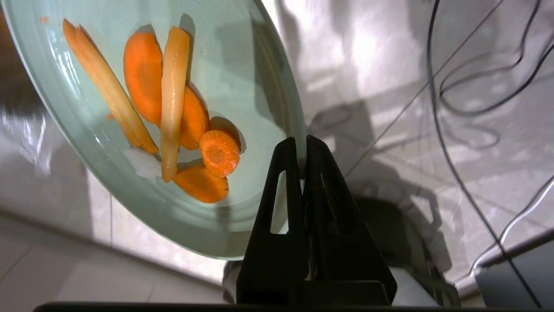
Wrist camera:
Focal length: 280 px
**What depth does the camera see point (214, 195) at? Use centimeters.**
17.2 cm

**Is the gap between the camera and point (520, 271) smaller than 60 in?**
yes

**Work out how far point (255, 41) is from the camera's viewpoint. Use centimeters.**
12.0 cm

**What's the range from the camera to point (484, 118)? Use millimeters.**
561 mm

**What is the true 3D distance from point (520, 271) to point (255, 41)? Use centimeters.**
103.1 cm

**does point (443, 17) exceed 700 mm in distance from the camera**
no

